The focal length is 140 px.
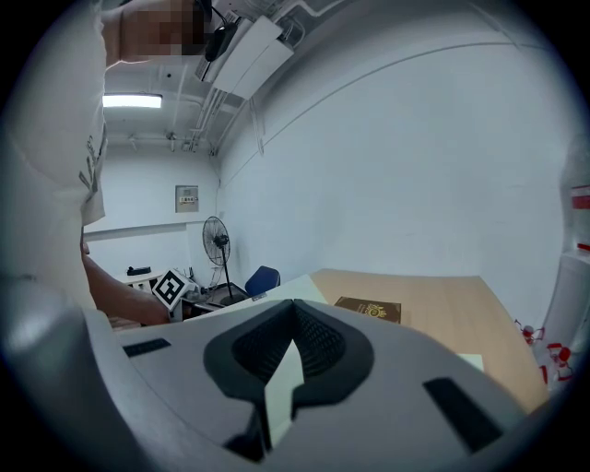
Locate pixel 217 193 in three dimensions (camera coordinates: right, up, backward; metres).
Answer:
(-1.718, 0.846, -2.768)

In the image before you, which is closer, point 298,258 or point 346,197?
point 346,197

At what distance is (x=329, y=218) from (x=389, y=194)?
43.5 centimetres

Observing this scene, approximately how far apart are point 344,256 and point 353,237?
0.155m

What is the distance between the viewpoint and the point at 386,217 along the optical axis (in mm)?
715

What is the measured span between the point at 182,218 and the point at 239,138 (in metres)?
1.834

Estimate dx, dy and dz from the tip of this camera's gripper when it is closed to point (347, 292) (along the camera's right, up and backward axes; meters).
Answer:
(0.254, -0.240, -0.507)

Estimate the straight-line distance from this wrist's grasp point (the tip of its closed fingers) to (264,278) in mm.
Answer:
959

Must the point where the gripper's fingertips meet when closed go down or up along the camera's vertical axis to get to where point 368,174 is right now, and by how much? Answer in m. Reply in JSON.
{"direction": "up", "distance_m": 0.402}

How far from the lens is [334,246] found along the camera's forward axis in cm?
98.8

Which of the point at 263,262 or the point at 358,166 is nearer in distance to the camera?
the point at 358,166

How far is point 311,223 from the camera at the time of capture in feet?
3.680

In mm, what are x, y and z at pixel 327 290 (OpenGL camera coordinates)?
(164, -301, -667)

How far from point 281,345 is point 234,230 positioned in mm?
2469

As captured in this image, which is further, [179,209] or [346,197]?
[179,209]

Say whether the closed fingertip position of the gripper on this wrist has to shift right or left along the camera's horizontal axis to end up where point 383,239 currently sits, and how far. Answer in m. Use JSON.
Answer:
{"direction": "right", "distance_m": 0.522}

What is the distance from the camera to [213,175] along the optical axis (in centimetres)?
270.8

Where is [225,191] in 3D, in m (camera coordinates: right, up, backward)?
(-1.367, 0.788, -2.498)

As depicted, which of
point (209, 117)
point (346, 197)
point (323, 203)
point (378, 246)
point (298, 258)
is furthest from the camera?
point (209, 117)

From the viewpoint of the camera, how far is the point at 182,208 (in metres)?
2.281

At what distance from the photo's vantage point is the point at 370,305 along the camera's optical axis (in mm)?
400

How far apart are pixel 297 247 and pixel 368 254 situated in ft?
2.056

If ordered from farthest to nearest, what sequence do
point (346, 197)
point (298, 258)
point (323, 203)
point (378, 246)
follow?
point (298, 258)
point (323, 203)
point (346, 197)
point (378, 246)

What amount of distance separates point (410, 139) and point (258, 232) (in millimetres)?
1695

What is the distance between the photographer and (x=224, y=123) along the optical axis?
2.038 metres

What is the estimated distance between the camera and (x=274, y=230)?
149.0 centimetres

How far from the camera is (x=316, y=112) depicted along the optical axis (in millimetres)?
955
